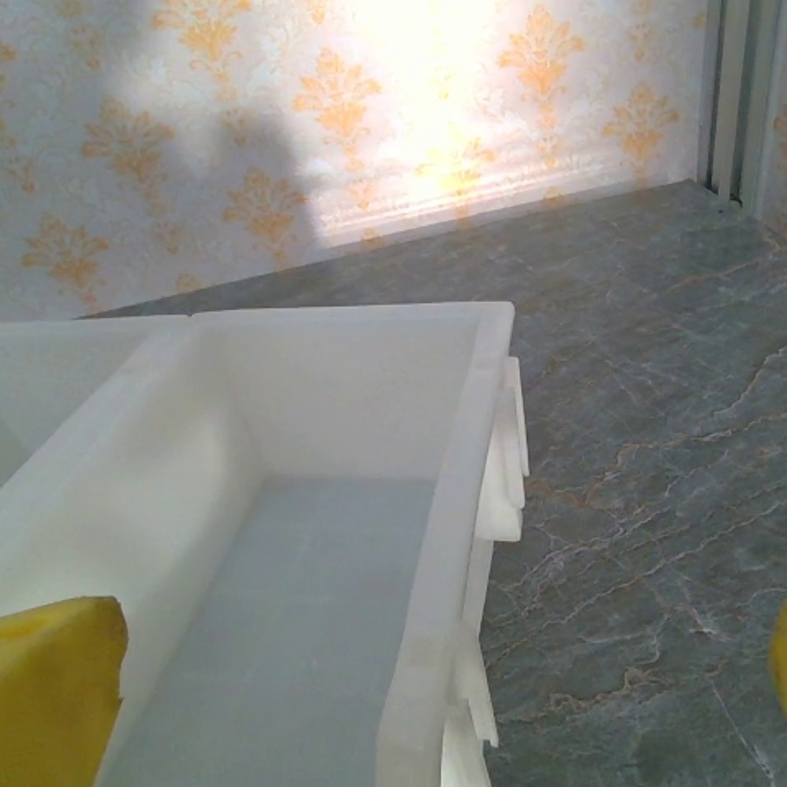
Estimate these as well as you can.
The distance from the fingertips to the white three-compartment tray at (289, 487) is 7.2 inches.
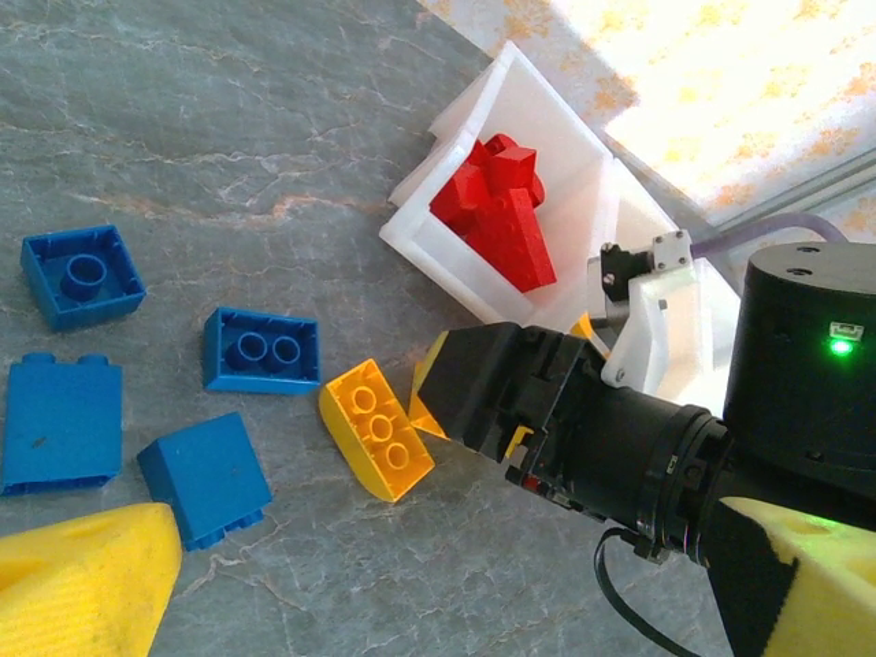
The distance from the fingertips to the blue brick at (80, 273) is 7.4 inches.
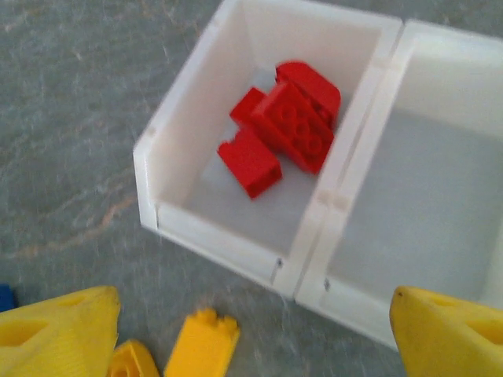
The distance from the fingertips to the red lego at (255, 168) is 5.3 inches.
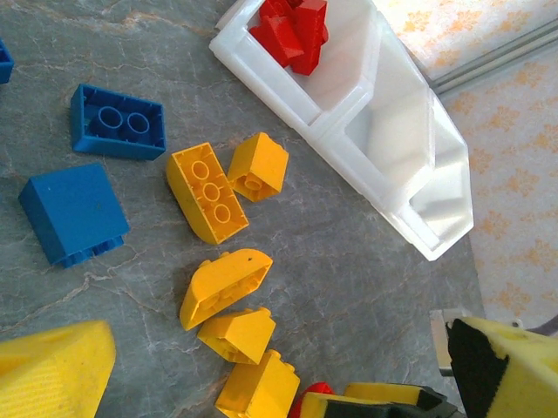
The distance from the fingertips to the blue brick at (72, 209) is 4.7 inches.
